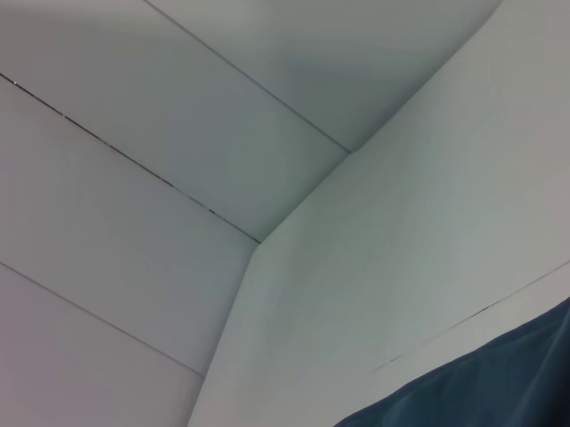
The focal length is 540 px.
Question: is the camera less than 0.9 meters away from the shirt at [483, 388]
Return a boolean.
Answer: True

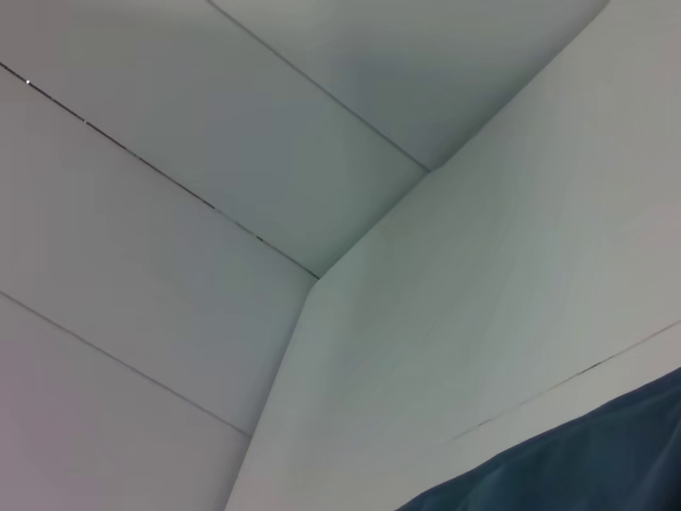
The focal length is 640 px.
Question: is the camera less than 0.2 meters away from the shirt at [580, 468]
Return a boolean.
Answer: False

